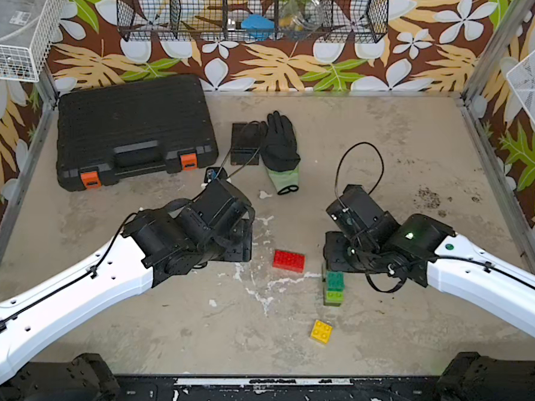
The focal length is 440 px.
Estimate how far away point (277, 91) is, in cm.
127.2
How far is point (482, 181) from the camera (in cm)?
105.0
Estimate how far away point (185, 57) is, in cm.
117.1
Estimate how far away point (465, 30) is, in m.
1.108
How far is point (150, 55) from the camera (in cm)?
116.9
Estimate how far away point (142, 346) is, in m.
0.824
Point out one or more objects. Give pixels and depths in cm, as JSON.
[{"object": "blue object in basket", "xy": [261, 28], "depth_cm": 95.4}, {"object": "black plastic tool case", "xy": [140, 127], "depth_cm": 106.6}, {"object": "red 2x4 lego brick", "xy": [297, 263], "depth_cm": 89.7}, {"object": "black and green glove", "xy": [280, 156], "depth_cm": 107.9}, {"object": "yellow lego brick", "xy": [322, 332], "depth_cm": 81.9}, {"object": "small black box", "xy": [246, 143], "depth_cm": 106.1}]
